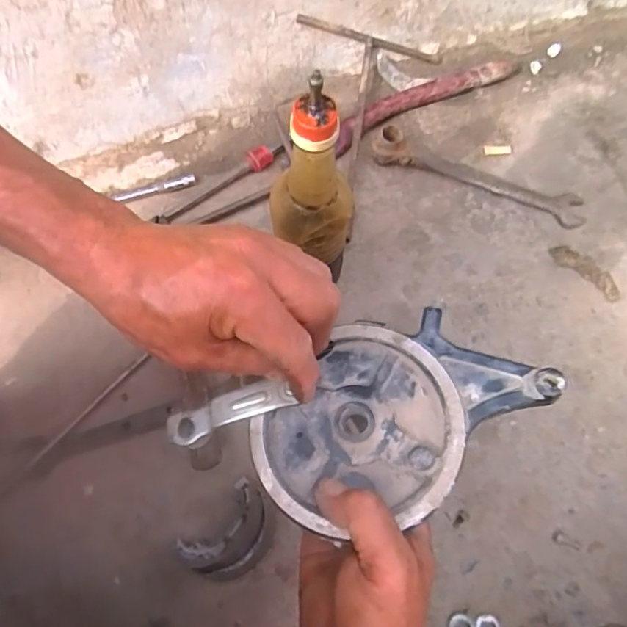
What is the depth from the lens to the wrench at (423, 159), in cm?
65.0
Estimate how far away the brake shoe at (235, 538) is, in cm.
51.0
